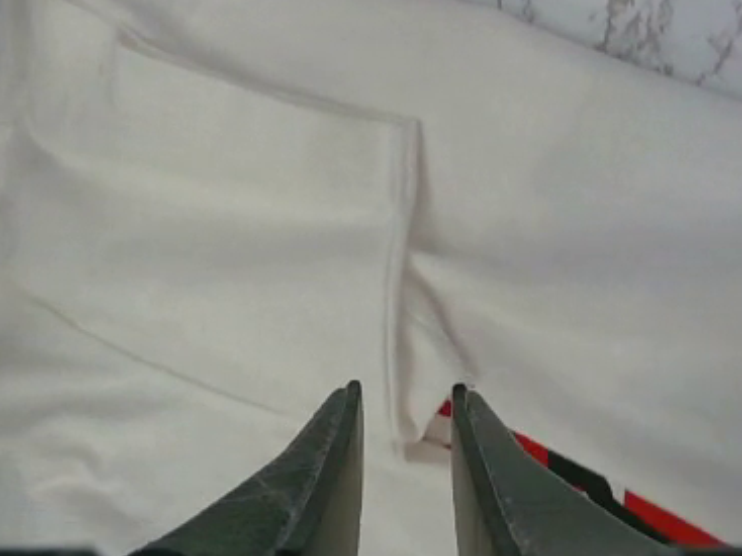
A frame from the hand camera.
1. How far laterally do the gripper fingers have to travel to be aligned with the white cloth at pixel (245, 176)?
The lateral offset of the white cloth at pixel (245, 176) from the gripper fingertips is 6.1 centimeters to the left.
